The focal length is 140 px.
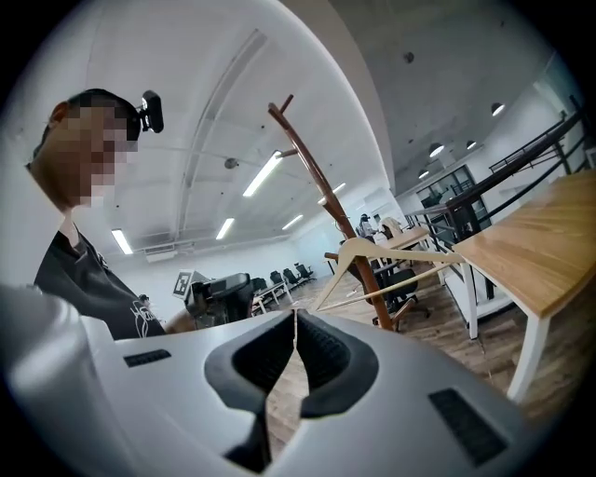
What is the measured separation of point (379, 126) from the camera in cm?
129.1

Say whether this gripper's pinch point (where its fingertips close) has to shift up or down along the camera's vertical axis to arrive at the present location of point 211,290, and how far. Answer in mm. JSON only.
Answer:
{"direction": "down", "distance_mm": 49}

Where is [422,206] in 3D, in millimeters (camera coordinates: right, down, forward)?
(5526, -1463, 5000)

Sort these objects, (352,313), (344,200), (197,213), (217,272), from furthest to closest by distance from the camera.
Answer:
1. (344,200)
2. (217,272)
3. (197,213)
4. (352,313)

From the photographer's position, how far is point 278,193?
440.5 centimetres

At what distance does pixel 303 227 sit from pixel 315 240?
733 mm

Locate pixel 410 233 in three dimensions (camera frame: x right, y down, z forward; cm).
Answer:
(183.8, -9.4, 195.8)

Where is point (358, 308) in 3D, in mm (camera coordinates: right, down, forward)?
(963, 1130, 2041)

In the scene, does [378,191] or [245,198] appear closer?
[245,198]

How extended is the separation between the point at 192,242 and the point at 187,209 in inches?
52.10

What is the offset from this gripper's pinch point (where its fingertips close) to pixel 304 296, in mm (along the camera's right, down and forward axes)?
(183, 1798, 4209)

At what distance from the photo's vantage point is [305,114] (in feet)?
6.913

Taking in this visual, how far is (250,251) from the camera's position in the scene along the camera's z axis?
209.03 inches

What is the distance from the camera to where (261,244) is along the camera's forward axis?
5.681 m

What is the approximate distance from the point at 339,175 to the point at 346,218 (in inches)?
200.66

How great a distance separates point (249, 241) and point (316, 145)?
3.906 metres

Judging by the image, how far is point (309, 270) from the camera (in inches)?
221.62

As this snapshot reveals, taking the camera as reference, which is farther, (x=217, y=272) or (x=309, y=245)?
(x=309, y=245)

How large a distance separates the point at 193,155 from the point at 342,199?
488.9cm

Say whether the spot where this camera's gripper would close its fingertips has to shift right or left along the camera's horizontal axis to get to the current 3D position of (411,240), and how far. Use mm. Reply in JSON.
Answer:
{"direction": "right", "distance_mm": 1461}

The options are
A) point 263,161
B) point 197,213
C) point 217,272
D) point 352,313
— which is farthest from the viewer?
point 217,272

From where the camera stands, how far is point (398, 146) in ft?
11.078

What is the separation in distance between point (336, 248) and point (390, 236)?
7.904 feet

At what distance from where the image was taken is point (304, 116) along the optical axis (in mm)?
2167

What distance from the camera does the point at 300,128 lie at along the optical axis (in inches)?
94.39

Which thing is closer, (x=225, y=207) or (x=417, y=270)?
(x=417, y=270)

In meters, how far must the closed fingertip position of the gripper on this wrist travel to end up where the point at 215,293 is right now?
0.215
